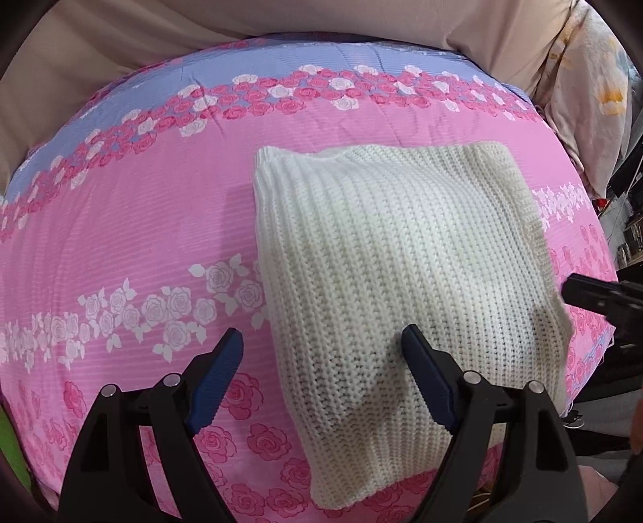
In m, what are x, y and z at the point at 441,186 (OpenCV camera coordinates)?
(0.082, -0.051, 0.146)

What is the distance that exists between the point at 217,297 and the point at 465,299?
0.16 meters

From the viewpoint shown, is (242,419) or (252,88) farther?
(252,88)

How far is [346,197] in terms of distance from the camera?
0.13 metres

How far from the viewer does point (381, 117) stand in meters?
0.25

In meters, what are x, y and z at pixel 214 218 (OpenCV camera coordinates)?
(-0.088, -0.037, 0.188)

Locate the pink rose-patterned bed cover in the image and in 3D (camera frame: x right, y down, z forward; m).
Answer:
(121,241), at (-0.186, -0.019, 0.172)

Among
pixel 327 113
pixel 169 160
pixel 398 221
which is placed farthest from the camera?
pixel 327 113

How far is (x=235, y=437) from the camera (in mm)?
133

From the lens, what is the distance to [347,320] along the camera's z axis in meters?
0.11

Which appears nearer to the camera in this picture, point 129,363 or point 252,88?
point 129,363

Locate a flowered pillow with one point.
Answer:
[595, 89]

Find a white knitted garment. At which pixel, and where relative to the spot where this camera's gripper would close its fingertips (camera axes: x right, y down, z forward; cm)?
(402,262), offset (4.1, -3.5, -1.2)

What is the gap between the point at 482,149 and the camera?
0.15 m

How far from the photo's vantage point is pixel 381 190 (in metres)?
0.14

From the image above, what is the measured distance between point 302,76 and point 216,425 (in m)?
0.41

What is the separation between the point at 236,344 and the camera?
0.331 ft

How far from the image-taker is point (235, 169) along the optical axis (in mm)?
206

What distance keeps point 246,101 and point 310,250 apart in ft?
0.80

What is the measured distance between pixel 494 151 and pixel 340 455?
24.3 centimetres
